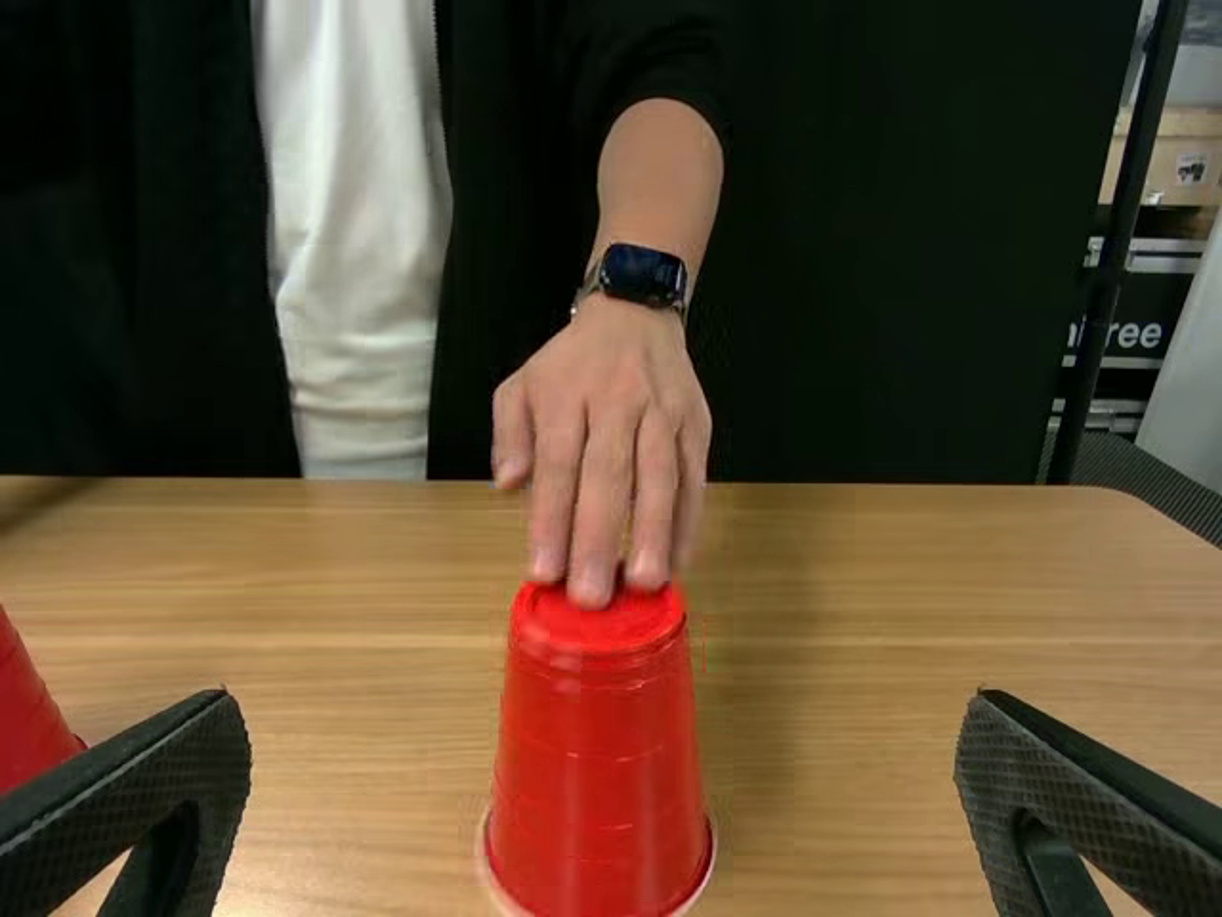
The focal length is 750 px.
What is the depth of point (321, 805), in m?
0.32
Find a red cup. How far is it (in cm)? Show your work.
Position in the image: (596, 831)
Opposite edges: (499, 750), (695, 750)
Size in pixels = 695 - 499 = 196 px
Real size ≈ 7.1 cm
Depth = focal length · real size / size in pixels = 750 · 7.1 / 196 = 27.2 cm
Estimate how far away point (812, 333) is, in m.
0.82
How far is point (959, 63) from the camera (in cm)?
72.9
